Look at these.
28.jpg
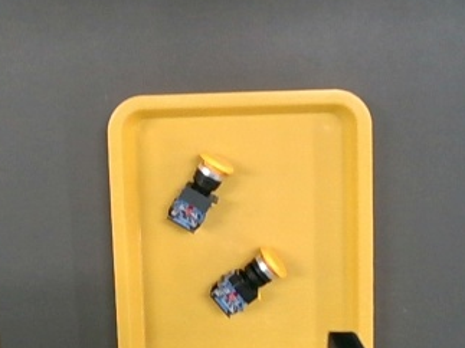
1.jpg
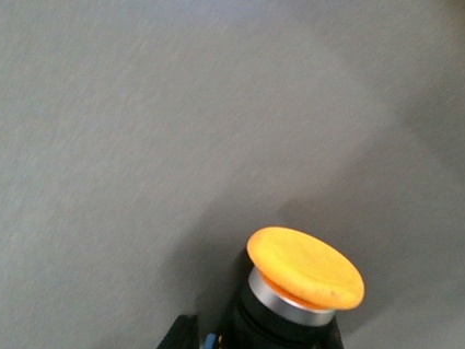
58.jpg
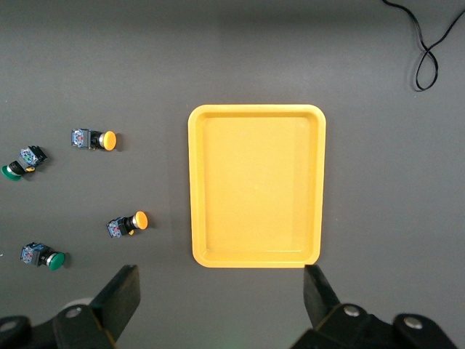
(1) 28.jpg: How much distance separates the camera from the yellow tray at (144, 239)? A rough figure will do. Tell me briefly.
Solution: It's roughly 599 mm from the lens.
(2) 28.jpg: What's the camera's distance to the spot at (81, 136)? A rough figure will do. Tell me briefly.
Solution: That's 588 mm.
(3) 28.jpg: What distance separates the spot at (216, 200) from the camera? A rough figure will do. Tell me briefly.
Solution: I'd estimate 582 mm.
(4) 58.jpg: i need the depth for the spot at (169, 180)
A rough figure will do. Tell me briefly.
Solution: Roughly 592 mm.
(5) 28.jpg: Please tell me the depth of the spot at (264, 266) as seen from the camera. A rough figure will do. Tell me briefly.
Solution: Somewhere near 575 mm.
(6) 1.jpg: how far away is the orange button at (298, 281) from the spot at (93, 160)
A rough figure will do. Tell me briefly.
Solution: ~78 mm
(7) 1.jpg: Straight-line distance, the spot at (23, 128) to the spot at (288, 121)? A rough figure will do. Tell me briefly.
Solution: Straight line: 86 mm.
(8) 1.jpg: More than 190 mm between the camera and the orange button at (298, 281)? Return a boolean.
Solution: false
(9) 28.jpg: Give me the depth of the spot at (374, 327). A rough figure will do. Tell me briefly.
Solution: Maybe 616 mm.
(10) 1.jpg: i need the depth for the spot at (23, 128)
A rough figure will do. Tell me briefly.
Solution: Roughly 143 mm from the viewpoint.
